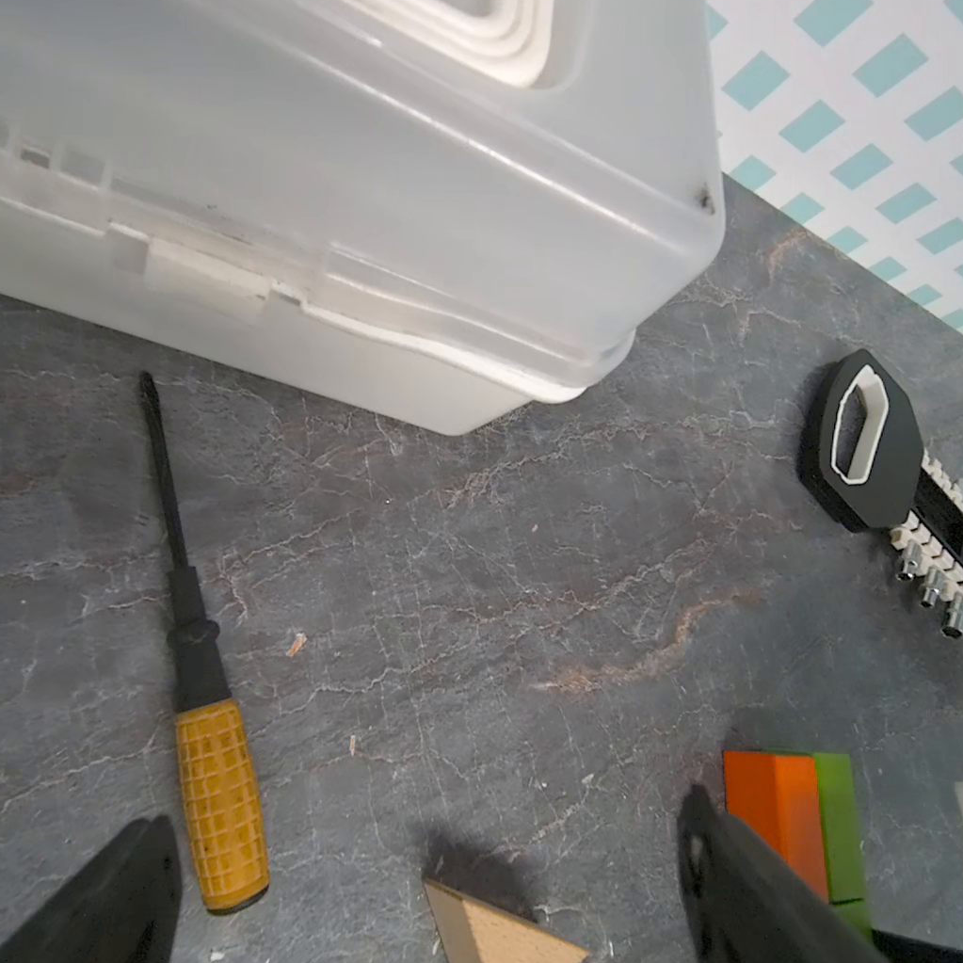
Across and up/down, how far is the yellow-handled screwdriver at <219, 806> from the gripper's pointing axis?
In the gripper's own frame, pointing the fingers straight at the yellow-handled screwdriver at <219, 806> calls for a shift of 59 mm left and 68 mm down.

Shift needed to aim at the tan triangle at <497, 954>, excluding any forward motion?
For the TCP to aim directly at the tan triangle at <497, 954>, the required in-plane correction is 24 mm right and 128 mm down.

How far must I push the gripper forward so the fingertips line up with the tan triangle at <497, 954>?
The tan triangle at <497, 954> lies ahead of the gripper tips, along the gripper axis, by 60 mm.

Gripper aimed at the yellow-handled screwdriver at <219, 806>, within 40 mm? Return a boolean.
false

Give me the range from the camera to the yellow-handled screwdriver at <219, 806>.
Seen from the camera, the yellow-handled screwdriver at <219, 806> lies at a depth of 184 mm.

